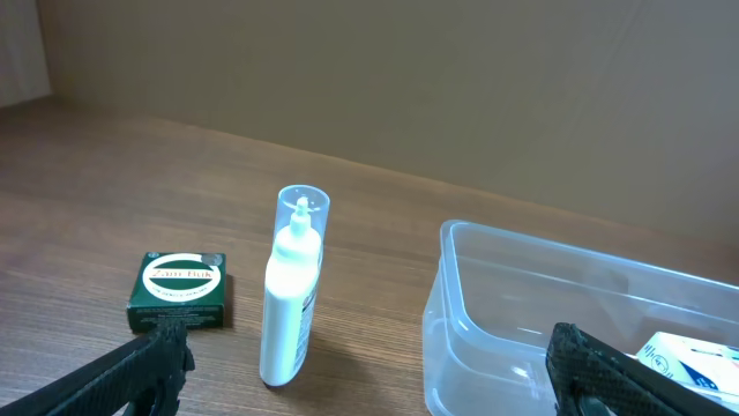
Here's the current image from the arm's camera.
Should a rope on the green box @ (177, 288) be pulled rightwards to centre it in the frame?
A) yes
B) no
A
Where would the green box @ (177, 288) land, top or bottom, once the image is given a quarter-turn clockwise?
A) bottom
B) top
B
